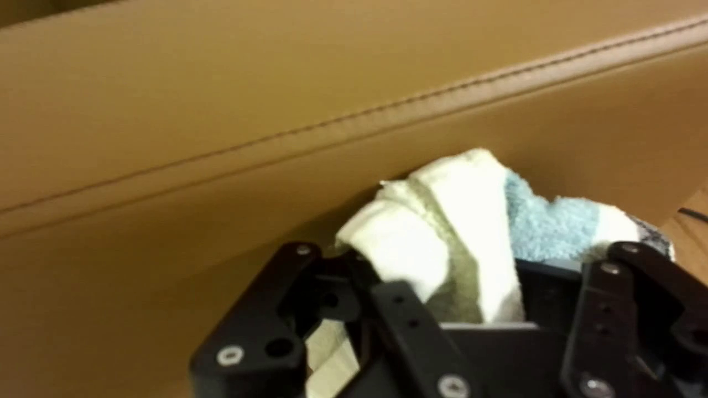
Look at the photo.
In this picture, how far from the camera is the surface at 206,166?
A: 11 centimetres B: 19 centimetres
A
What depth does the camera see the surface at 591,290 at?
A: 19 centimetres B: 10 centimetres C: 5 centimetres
B
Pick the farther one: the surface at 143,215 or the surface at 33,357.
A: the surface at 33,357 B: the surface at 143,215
A
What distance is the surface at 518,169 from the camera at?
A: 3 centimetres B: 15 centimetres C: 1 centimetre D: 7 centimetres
B
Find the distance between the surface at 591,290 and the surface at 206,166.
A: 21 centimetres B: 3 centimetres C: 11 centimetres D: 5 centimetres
C
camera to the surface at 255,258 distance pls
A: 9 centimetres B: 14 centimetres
B
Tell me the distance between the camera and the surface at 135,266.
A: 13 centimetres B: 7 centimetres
A
